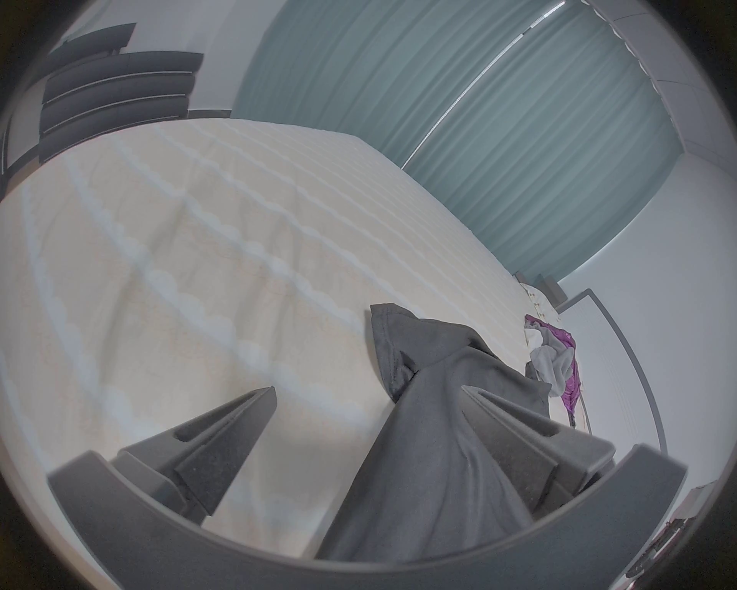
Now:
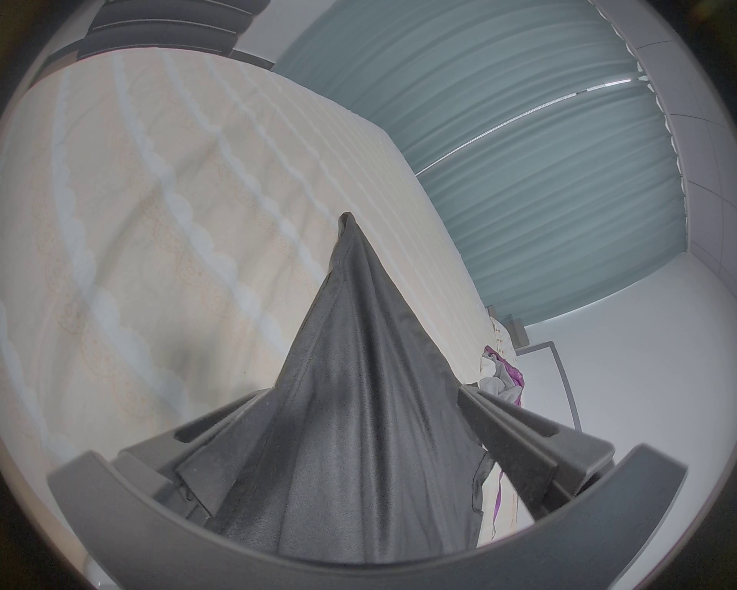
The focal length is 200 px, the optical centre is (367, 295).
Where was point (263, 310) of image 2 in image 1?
[273, 361]
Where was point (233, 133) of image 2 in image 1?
[199, 189]
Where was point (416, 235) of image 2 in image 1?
[420, 227]
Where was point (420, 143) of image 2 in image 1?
[398, 133]
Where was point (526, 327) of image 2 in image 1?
[559, 282]
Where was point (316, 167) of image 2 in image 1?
[295, 193]
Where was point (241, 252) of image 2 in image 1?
[235, 307]
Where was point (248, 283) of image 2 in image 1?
[251, 337]
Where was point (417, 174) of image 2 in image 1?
[403, 166]
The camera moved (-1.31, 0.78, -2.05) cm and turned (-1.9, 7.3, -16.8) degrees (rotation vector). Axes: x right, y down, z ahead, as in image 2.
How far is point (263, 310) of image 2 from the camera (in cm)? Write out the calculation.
In image 1: (273, 361)
Lens distortion: too large to triangulate
Depth by eye ≈ 13.9 cm
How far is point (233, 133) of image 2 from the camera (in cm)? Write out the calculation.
In image 1: (199, 189)
Lens distortion: too large to triangulate
Depth by eye ≈ 15.7 cm
